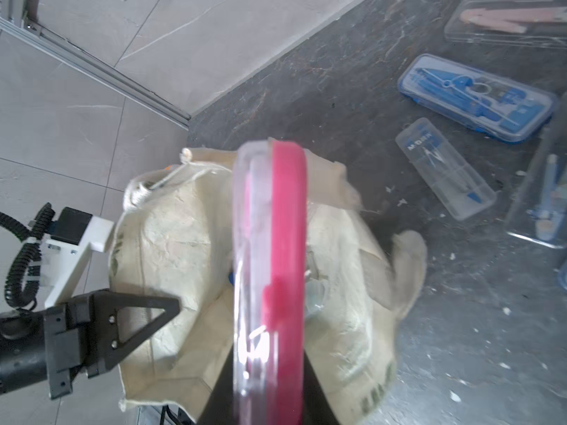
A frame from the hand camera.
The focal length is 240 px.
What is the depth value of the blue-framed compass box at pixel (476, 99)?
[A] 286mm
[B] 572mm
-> [A]
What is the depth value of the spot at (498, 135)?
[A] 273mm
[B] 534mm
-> [A]
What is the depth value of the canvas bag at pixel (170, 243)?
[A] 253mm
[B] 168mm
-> [A]
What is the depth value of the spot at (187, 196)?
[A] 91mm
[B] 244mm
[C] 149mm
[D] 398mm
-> [B]
